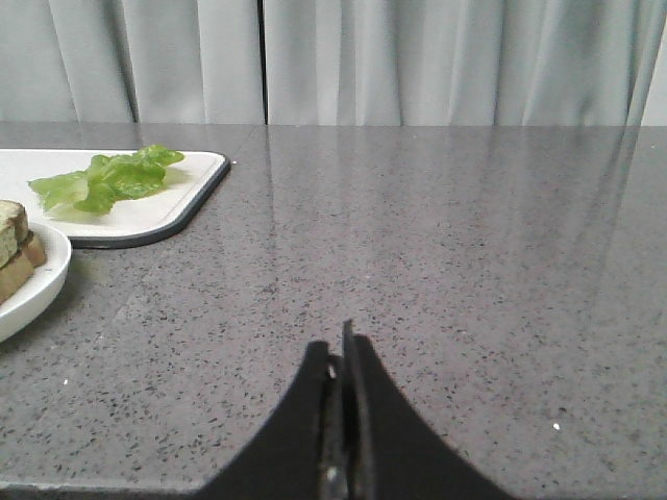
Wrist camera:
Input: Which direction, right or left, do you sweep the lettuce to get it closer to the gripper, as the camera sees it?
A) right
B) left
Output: A
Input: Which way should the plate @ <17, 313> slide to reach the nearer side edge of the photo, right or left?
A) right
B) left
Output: B
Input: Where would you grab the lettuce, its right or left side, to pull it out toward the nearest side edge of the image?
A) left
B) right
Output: A
